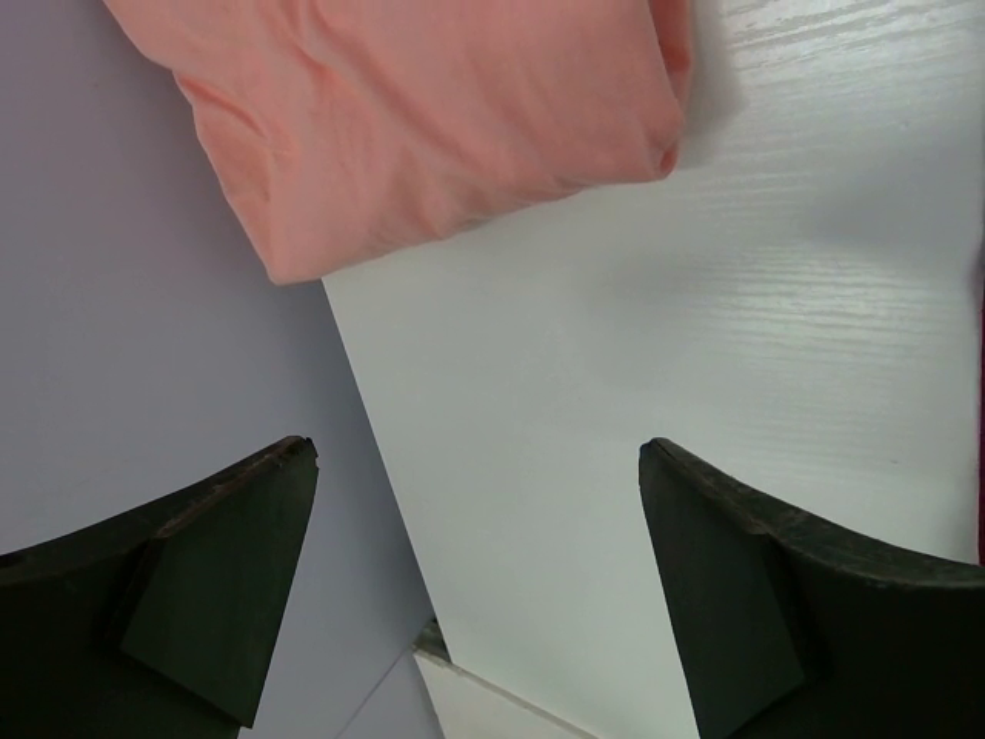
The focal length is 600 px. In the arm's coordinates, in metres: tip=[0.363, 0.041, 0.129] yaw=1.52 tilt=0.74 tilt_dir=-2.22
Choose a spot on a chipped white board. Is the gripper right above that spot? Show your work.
Chipped white board: at (764, 308)
Going straight down, the gripper lands at: (658, 305)
Error right in the picture ≈ 0.038 m
Error up in the picture ≈ 0.007 m
Picture right, in the arm's axes = (cos(yaw), sin(yaw)) = (cos(1.52), sin(1.52)) = (0.051, 0.999)
Picture up, in the arm's axes = (-sin(yaw), cos(yaw)) = (-0.999, 0.051)
Move = error right · picture right + error up · picture up = 0.038 · (0.051, 0.999) + 0.007 · (-0.999, 0.051) = (-0.005, 0.038) m
Goal = tip + move = (0.363, 0.041) + (-0.005, 0.038) = (0.358, 0.079) m
Length of the move = √((-0.005)² + 0.038²) = 0.038 m
Lined up (within 0.02 m)? 0.038 ≥ 0.02, so no
